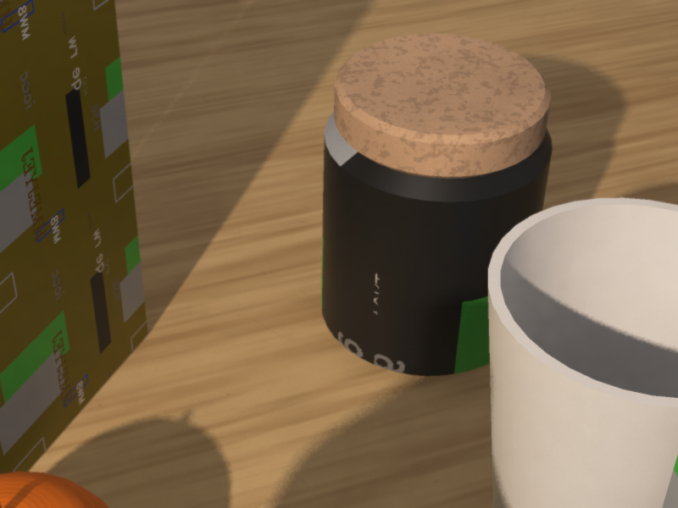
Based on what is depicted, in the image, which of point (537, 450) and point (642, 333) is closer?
point (537, 450)

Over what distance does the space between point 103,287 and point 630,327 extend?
0.531ft

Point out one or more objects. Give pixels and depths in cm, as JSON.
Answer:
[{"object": "jar", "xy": [426, 195], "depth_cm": 34.8}]

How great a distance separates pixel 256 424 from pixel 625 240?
5.25 inches

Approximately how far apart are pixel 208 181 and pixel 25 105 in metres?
0.181

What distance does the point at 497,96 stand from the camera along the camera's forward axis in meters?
0.357

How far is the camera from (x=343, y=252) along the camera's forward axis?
1.239 ft

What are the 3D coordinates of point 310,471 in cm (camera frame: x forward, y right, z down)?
(36.4, -0.9, 6.7)

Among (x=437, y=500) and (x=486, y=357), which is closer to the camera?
(x=437, y=500)

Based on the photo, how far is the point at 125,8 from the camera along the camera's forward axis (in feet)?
1.995

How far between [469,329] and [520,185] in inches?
2.11

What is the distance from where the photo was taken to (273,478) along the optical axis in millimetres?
362

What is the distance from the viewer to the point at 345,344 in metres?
0.399

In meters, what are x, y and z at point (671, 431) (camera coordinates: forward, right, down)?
(0.259, 0.073, 0.039)

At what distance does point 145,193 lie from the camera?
479 mm

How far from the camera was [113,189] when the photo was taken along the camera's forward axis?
0.362 meters

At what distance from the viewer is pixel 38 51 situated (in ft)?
1.007

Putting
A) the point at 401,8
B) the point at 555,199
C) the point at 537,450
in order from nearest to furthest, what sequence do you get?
the point at 537,450, the point at 555,199, the point at 401,8
